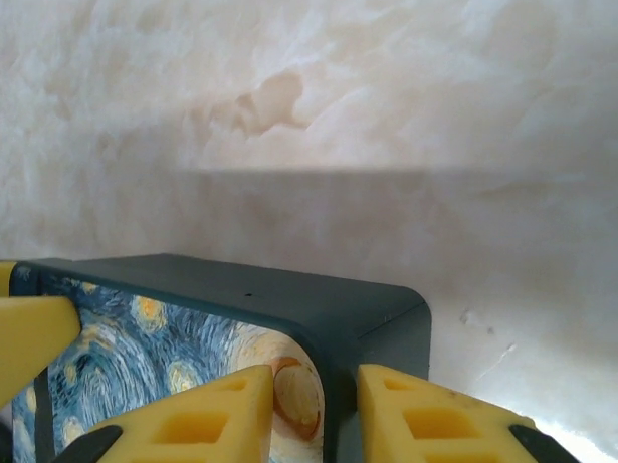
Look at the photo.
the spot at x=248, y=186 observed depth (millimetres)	196
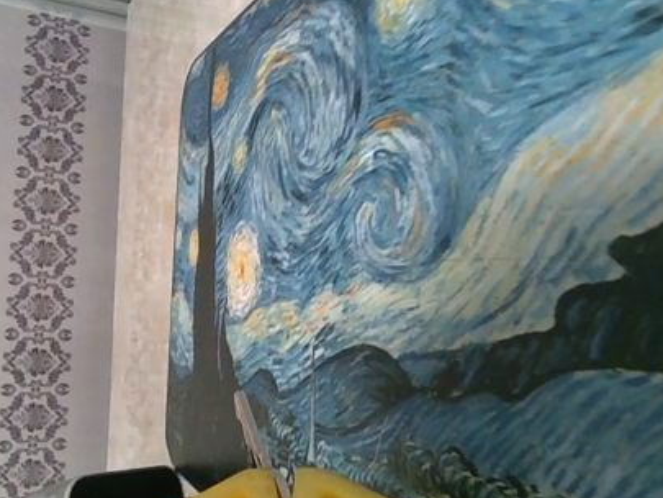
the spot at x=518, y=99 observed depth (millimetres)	82
